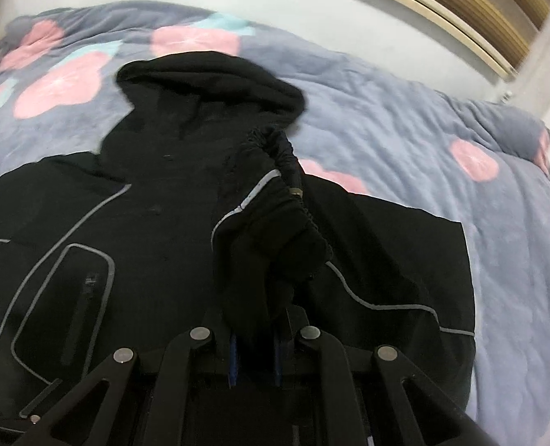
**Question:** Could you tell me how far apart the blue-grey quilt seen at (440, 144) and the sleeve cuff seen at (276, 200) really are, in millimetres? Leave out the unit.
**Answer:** 537

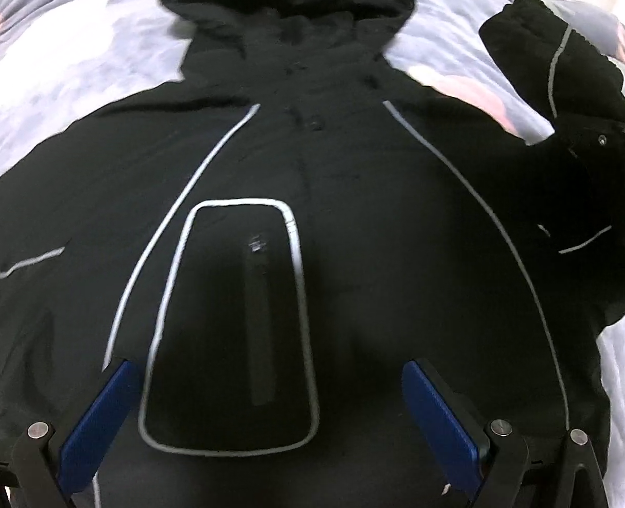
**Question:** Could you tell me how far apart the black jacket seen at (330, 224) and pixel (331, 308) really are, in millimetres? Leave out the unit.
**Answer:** 55

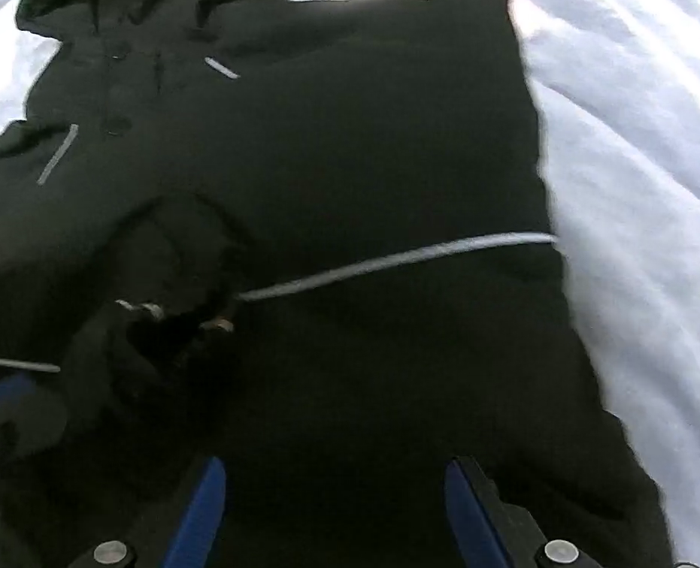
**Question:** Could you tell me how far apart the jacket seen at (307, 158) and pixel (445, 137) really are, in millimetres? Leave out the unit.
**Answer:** 58

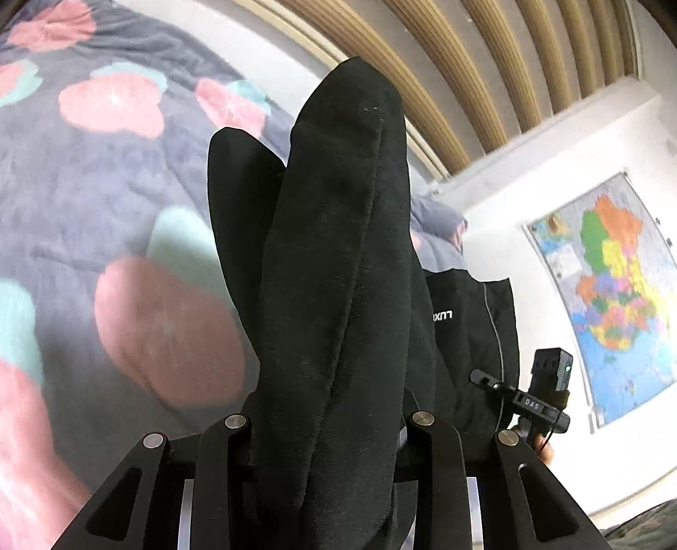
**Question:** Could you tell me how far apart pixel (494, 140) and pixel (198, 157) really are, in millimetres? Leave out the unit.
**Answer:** 1062

